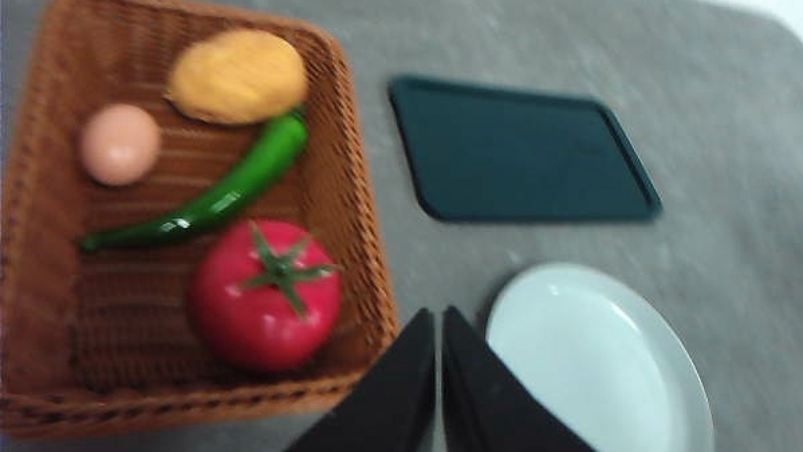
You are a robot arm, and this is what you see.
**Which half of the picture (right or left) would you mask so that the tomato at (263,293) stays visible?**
right

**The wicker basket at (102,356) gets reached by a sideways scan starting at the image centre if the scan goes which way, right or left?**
left

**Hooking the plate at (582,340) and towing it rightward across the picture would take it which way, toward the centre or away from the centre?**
away from the centre

